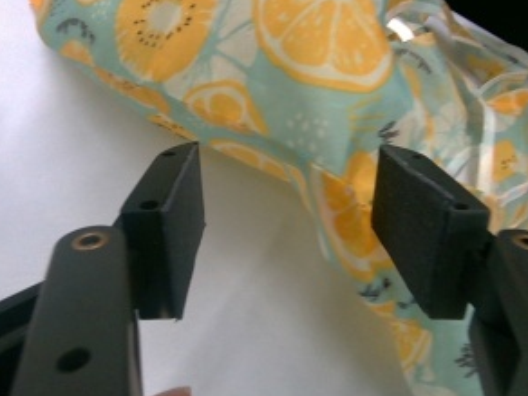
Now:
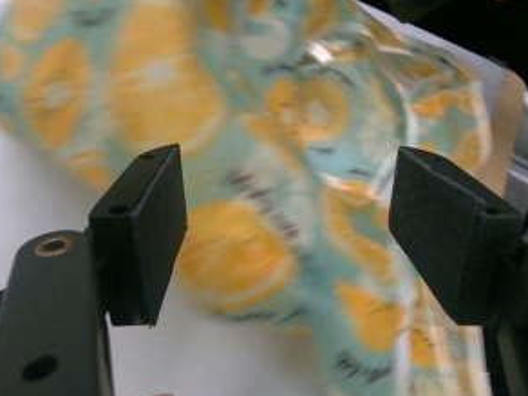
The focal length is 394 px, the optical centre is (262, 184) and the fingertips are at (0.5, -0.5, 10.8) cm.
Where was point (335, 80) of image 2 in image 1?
[411, 64]
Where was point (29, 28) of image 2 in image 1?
out of view
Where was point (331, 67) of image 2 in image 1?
[410, 49]
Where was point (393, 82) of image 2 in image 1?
[462, 77]
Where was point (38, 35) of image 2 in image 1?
out of view
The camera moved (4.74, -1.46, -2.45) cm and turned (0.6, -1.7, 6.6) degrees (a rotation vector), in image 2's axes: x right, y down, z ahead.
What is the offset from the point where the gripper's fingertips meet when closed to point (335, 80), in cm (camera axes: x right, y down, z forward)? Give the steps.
Match in image 1: (411, 64)
Lens distortion: small
With the camera's turn undone = (411, 64) rotated by (-0.6, 1.7, -6.6) degrees = (409, 50)
Shift in x = 409 - 335 = 74 px
Pixels from centre = 409 - 262 = 147 px
Depth = (focal length · move right - pixels from centre · move ahead) / shift = (394 · 4.74 - 147 · (-2.45)) / 74 = (1867.56 - (-360.15)) / 74 = 2227.71 / 74 = 30.1 cm
Right of the camera = (x - centre x) · depth / focal length = (335 - 262) · 30.1 / 394 = 5.6 cm
Down from the camera = (y - centre y) · depth / focal length = (80 - 184) · 30.1 / 394 = -7.9 cm
Offset = (right, down, depth) - fingertips = (5.6, -7.9, 30.1) - (0.5, -0.5, 10.8) = (5.1, -7.4, 19.3) cm
Is that point where the fingertips would close? no
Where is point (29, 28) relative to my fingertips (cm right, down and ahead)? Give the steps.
Match in image 1: out of view, so can't triangulate
Estimated depth ≈ 18.6 cm
Right of the camera ≈ -11.1 cm
Down from the camera ≈ -7.5 cm
Offset = (right, down, depth) - fingertips = (-11.1, -7.5, 18.6) - (0.5, -0.5, 10.8) = (-11.6, -7.0, 7.8) cm
Is that point where the fingertips would close? no
